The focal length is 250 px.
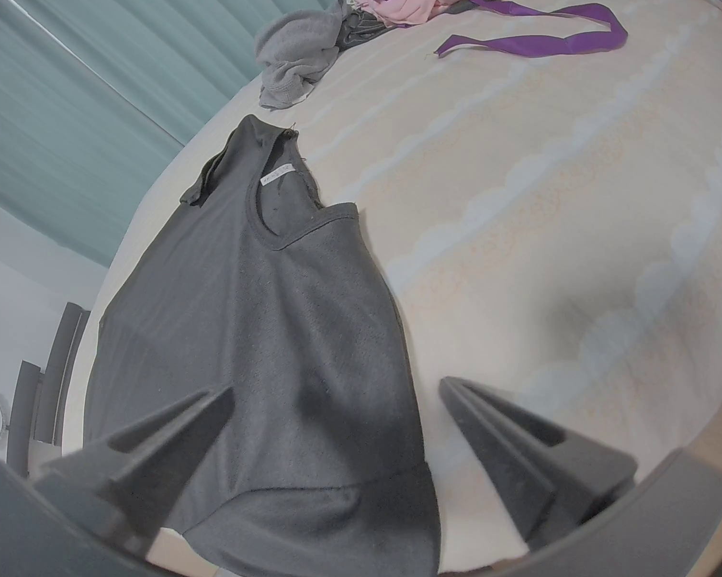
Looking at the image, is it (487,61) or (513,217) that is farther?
(487,61)

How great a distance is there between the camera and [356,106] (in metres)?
0.211

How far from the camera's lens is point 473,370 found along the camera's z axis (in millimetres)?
89

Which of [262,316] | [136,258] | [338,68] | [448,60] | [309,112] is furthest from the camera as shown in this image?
[136,258]

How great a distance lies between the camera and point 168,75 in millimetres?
832

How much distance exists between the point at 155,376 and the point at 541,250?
0.303 m

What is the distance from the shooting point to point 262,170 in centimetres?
22.8

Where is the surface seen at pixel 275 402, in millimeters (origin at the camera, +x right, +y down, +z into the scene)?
(-42, 59, 117)

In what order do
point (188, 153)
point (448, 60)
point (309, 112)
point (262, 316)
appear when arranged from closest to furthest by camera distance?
point (262, 316), point (448, 60), point (309, 112), point (188, 153)

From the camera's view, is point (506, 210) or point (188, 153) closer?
point (506, 210)

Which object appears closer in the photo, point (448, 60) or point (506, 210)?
point (506, 210)

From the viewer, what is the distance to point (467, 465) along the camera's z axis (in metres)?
0.077

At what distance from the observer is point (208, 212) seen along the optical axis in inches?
10.64

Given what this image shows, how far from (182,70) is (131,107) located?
1.334 feet

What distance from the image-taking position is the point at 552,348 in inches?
3.08

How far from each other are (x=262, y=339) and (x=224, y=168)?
0.277 metres

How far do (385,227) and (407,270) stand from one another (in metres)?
0.031

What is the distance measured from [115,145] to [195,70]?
0.756 metres

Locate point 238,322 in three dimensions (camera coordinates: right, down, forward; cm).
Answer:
(-8.2, 2.4, 15.4)

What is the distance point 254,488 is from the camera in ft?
0.321

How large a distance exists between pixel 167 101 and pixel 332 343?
1788 mm

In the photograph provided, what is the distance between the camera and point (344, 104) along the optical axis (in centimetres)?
22.5

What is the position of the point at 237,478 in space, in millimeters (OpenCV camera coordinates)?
(-62, 104, 105)
